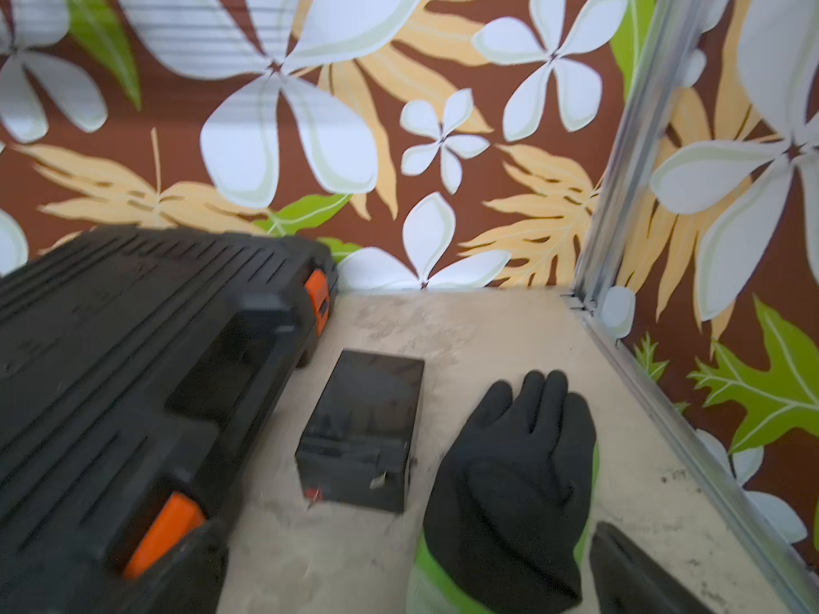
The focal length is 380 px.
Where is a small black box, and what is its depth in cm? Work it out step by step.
Pixel: (360, 438)
Edges: (347, 504), (367, 352)
Span in the image = sqrt((367 - 347)**2 + (504 - 352)**2) = 153 px
True span ~ 10.4 cm
Distance from the camera = focal length * true span / span in the image = 380 * 10.4 / 153 = 25.8 cm
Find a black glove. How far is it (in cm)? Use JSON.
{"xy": [516, 491], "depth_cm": 23.8}
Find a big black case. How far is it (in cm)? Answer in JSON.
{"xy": [69, 403], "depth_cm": 21.7}
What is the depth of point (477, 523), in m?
0.231
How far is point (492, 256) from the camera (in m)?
0.493
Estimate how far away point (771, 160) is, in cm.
29.3
